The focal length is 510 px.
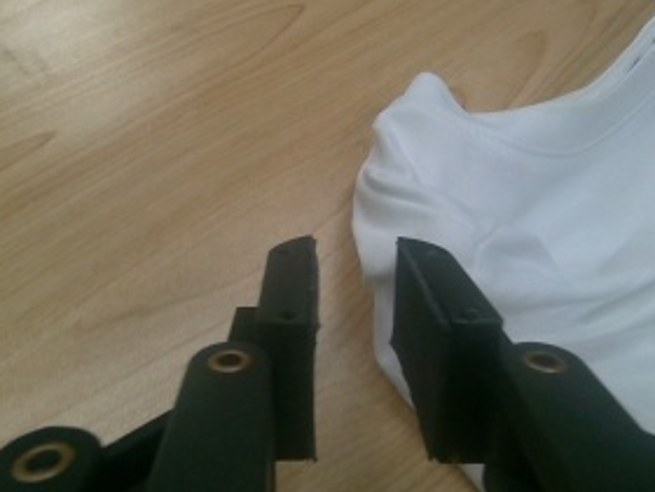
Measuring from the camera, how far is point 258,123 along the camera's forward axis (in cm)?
15.8

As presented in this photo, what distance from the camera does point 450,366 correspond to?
0.074m

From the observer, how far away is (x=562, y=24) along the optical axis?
0.654 feet

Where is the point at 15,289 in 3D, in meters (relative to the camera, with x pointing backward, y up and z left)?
(-0.123, -0.011, 0.078)

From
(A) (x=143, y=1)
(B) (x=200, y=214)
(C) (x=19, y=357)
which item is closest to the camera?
(C) (x=19, y=357)

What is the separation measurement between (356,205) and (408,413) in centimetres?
5.6

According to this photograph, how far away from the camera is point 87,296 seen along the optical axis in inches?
4.92

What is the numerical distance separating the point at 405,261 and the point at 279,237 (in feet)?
0.179

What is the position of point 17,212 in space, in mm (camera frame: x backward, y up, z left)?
(-133, 9, 83)

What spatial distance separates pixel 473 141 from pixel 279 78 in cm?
6.6

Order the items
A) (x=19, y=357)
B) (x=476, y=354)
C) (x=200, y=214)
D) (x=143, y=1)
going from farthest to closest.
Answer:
(x=143, y=1)
(x=200, y=214)
(x=19, y=357)
(x=476, y=354)

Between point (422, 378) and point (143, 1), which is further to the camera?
point (143, 1)

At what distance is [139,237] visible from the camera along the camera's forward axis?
0.134 metres

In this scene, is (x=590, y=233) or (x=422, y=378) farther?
(x=590, y=233)

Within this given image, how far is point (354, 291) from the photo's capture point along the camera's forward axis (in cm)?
12.8

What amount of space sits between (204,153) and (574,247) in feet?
0.350

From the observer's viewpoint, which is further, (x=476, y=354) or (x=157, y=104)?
(x=157, y=104)

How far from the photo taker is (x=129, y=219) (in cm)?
13.6

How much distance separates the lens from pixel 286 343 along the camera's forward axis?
74 mm

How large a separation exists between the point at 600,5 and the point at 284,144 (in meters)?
0.150

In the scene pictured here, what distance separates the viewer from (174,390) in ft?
0.384

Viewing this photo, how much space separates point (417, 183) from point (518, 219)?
1.23 inches

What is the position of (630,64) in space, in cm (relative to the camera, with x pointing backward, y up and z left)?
(-18.1, 6.4, -10.6)
